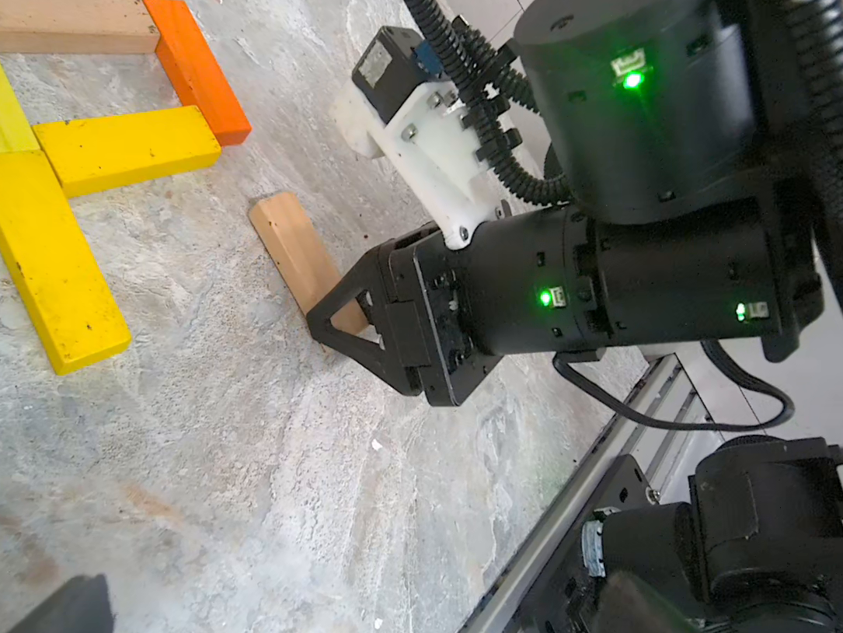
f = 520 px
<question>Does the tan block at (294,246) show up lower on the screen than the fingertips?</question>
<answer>No.</answer>
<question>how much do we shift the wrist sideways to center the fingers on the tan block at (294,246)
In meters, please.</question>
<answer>About 0.033 m to the left.</answer>
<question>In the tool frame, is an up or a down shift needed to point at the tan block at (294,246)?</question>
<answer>It's down in the gripper's frame.</answer>
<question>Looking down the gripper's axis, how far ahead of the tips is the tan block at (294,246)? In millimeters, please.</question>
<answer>That'd be 217 mm.</answer>
